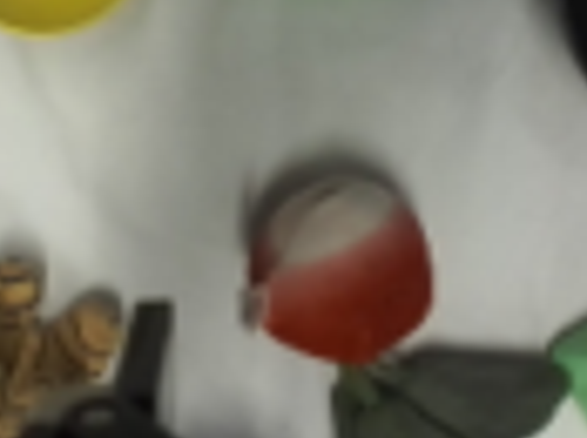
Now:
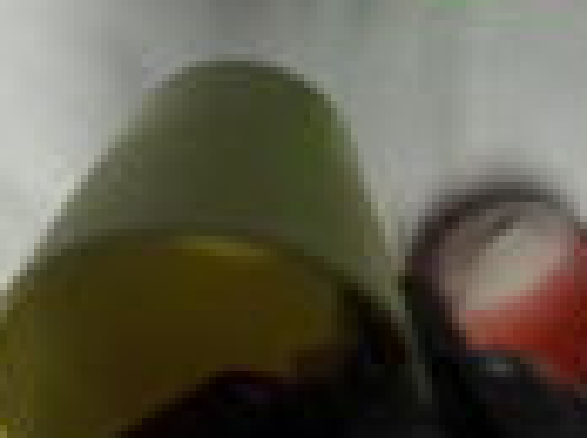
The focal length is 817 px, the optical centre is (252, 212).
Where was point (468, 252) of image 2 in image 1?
[295, 215]
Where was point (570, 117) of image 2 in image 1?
[408, 110]
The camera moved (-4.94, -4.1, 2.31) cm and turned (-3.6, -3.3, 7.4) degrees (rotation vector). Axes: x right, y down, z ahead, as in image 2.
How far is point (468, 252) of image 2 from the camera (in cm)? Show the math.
Same point in image 1: (295, 215)
Lens distortion: small
With the camera's turn undone = (295, 215) rotated by (3.6, 3.3, -7.4) degrees = (339, 155)
Disparity in x = 339 - 468 = -129 px
Pixels from centre = 339 - 252 = 87 px
Depth = (focal length * move right - pixels from centre * move ahead) / disparity = (817 * (-4.94) - 87 * 2.31) / (-129) = (-4035.98 - 200.97) / (-129) = -4236.95 / (-129) = 32.8 cm
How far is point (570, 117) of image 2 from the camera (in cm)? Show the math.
Same point in image 1: (408, 110)
Lens distortion: small
With the camera's turn undone = (408, 110) rotated by (3.6, 3.3, -7.4) degrees = (441, 33)
Disparity in x = 441 - 570 = -129 px
Pixels from centre = 441 - 252 = 189 px
Depth = (focal length * move right - pixels from centre * move ahead) / disparity = (817 * (-4.94) - 189 * 2.31) / (-129) = (-4035.98 - 436.59) / (-129) = -4472.57 / (-129) = 34.7 cm
